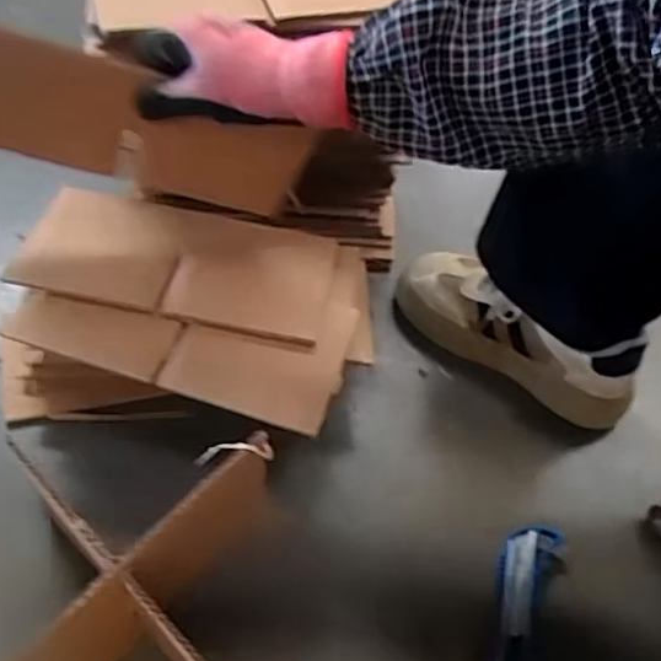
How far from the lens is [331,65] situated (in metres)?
0.416

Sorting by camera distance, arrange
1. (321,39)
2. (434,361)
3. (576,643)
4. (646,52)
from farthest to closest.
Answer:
(434,361) → (576,643) → (321,39) → (646,52)

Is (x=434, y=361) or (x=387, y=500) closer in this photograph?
(x=387, y=500)

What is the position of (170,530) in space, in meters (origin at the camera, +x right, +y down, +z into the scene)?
(-0.104, 0.130, 0.453)

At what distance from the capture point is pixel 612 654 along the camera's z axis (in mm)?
533

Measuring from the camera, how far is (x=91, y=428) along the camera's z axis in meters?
0.617

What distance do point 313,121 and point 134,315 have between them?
0.717 ft

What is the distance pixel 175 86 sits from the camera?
45.0cm

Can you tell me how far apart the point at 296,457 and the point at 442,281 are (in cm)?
22.6

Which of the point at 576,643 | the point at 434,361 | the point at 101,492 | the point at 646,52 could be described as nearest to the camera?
the point at 646,52

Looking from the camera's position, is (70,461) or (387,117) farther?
(70,461)

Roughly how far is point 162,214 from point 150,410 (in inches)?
6.95

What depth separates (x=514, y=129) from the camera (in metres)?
0.414

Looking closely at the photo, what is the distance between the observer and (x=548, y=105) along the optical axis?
39.4 centimetres

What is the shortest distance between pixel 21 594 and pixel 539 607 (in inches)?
15.99

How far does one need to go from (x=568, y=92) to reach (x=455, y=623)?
39.5cm

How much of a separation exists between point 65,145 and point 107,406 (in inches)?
9.39

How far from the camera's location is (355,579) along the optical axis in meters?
0.553

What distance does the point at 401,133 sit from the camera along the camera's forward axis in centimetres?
43.1

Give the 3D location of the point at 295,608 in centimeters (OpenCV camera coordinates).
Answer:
(-2.7, 20.9, 52.6)

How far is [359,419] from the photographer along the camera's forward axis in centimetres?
65.9

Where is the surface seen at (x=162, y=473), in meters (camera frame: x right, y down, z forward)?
(-0.148, 0.126, 0.613)
